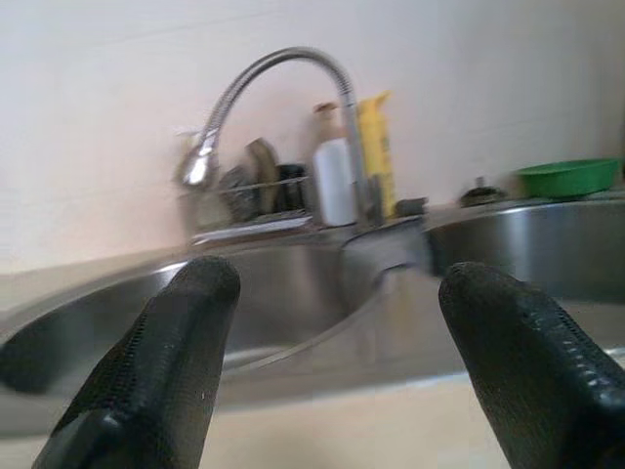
Q1. At what distance from the camera does the spot at pixel 428,239 appear in millimeters? Tell me briefly.
A1. It's roughly 528 mm from the lens.

Q2. At what distance from the camera does the spot at pixel 384,284 appear in millimeters? Tell me briefly.
A2. It's roughly 346 mm from the lens.

Q3. At what distance from the camera does the white bottle at 332,182 appear in millimeters? Tell me briefly.
A3. It's roughly 605 mm from the lens.

Q4. At what distance from the camera does the spot at pixel 235,383 appear in millimeters? Tell me briefly.
A4. It's roughly 213 mm from the lens.

Q5. At what distance from the camera does the spot at pixel 496,380 appear in millimeters? Tell me briefly.
A5. It's roughly 77 mm from the lens.

